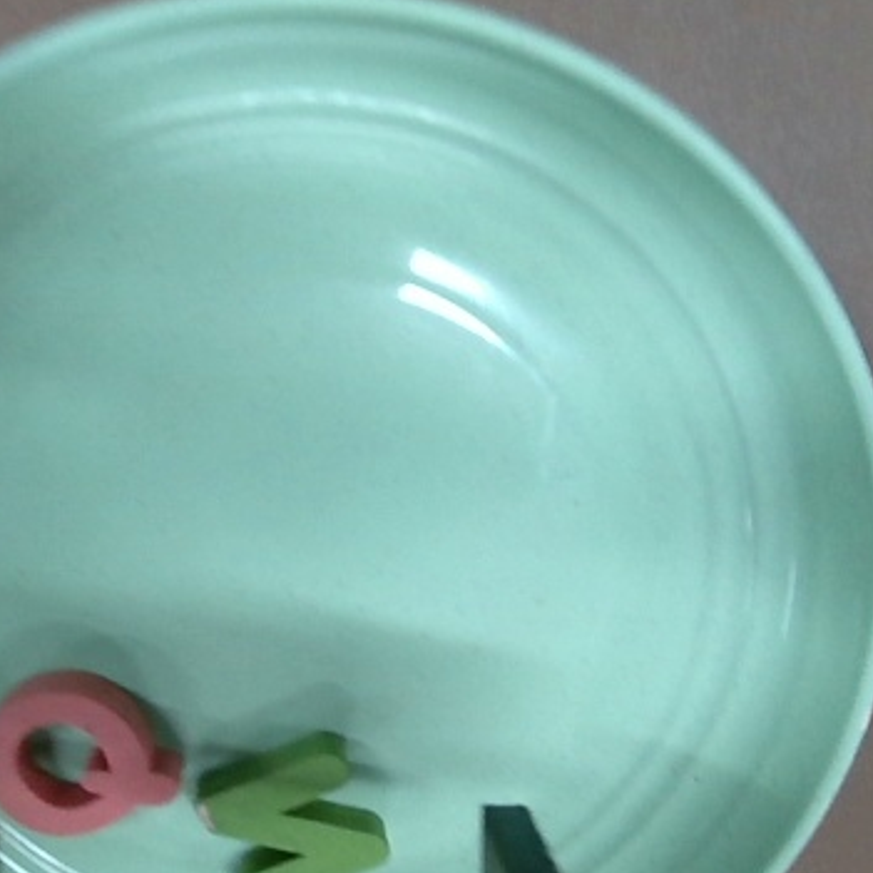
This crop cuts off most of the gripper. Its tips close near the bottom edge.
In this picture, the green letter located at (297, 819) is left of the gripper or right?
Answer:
Right
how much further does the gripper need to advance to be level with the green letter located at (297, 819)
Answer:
2.2 cm
